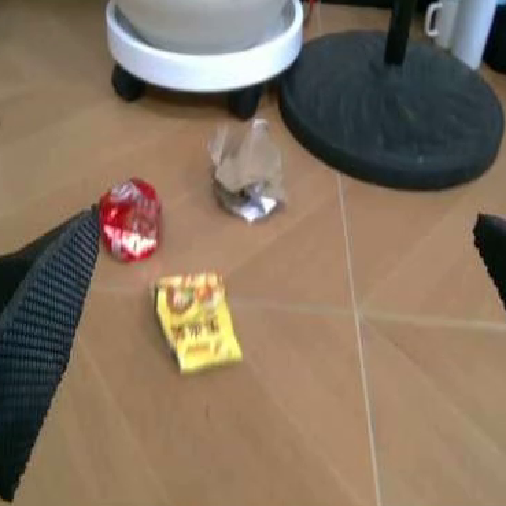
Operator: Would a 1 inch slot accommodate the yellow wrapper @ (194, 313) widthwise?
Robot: No
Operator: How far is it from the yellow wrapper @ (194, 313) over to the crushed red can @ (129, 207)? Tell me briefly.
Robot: approx 5.9 inches
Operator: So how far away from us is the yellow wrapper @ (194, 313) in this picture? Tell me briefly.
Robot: 21.5 inches.
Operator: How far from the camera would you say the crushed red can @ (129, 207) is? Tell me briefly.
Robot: About 24.0 inches from the camera.
